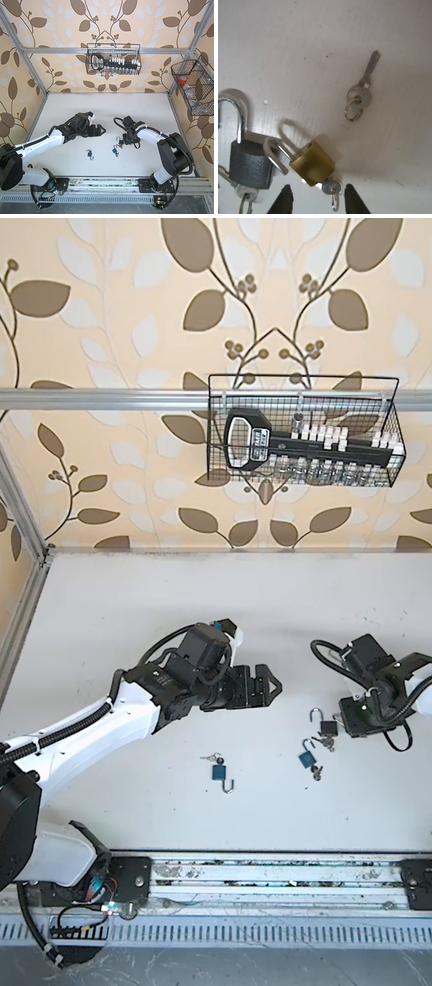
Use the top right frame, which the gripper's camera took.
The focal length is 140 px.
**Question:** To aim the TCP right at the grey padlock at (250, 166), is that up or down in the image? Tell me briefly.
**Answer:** In the picture, up.

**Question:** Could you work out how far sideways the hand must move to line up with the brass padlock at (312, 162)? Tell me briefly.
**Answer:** Probably 0.003m left.

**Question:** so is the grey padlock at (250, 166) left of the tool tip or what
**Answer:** yep

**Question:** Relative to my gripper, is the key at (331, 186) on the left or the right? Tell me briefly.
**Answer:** Right!

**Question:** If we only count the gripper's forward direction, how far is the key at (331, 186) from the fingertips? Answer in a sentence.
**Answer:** That'd be 0.013m.

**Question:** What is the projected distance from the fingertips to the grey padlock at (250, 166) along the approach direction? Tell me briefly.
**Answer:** 0.010m in the pointing direction.

